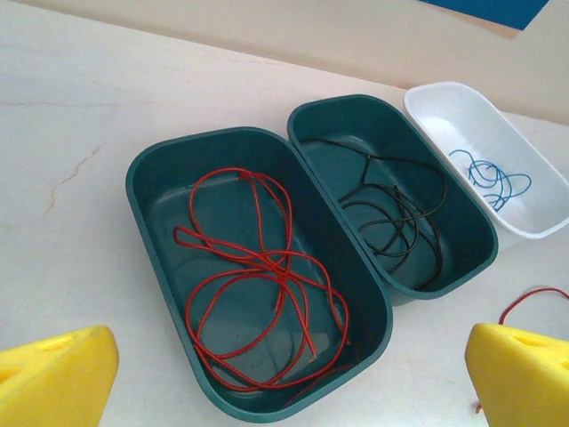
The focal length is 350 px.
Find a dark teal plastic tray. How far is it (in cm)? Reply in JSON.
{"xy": [164, 171], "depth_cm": 33.0}
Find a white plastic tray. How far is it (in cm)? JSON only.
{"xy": [455, 117], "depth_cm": 53.1}
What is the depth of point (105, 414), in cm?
25.0
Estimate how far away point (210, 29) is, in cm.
49.9
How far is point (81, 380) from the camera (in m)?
0.080
